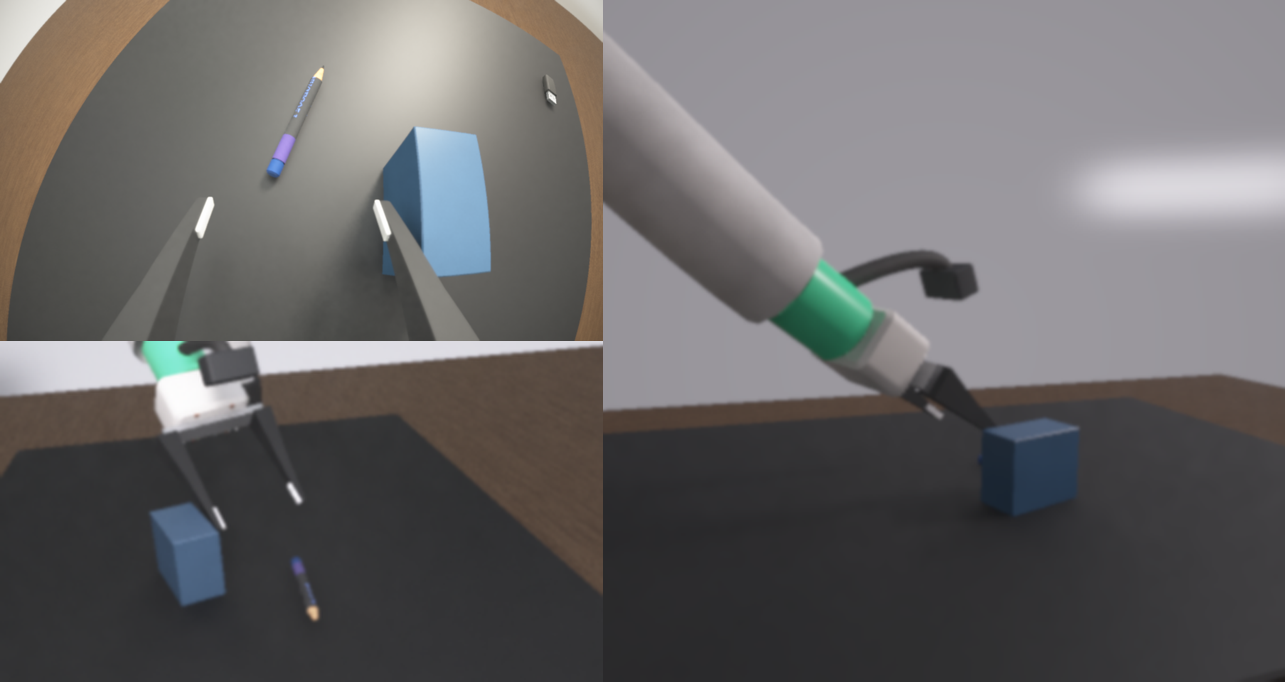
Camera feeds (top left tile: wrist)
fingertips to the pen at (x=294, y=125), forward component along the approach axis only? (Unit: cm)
The pen at (x=294, y=125) is 6.5 centimeters ahead.
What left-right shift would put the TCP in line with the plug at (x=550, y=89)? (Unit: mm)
272 millimeters to the right to line up with the plug at (x=550, y=89).
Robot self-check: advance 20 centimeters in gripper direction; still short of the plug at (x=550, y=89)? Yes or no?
No
